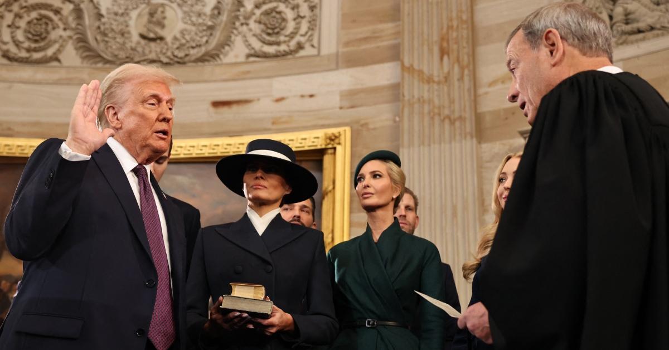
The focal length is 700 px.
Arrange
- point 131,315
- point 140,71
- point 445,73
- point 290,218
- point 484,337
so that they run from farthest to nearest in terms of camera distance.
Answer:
point 445,73, point 290,218, point 140,71, point 131,315, point 484,337

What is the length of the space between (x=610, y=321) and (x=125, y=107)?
2.21 meters

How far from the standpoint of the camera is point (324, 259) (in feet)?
11.2

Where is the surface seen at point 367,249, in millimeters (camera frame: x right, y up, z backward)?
(177, -403, -3785)

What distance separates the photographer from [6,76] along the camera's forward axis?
309 inches

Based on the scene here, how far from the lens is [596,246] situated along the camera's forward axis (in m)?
1.83

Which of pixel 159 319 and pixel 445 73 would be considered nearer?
pixel 159 319

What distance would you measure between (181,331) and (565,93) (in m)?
1.73

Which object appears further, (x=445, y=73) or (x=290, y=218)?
(x=445, y=73)

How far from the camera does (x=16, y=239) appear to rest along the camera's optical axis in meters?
2.45

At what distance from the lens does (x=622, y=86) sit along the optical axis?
2.10 metres

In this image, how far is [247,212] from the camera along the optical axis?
3.56 meters

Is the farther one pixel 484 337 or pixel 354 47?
pixel 354 47

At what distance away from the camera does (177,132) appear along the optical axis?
7523mm

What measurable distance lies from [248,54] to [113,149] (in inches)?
193

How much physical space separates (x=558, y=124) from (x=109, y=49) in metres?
6.85

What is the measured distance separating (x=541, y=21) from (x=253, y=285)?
1507 mm

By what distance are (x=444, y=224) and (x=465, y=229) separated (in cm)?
19

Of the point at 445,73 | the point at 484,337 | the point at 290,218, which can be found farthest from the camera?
the point at 445,73

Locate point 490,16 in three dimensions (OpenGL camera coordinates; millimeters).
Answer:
(1514, 1530, -6762)

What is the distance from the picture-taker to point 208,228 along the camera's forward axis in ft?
11.3

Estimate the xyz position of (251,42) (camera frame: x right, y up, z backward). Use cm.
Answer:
(-93, 148, -777)

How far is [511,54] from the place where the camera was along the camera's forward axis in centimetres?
249
